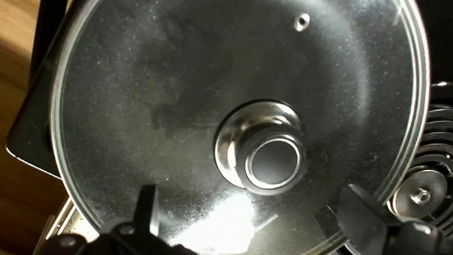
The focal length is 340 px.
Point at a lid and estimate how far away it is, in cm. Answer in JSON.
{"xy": [270, 123], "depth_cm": 20.2}
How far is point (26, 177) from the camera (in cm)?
121.1
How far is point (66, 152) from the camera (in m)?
0.236
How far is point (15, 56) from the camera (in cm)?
105.9
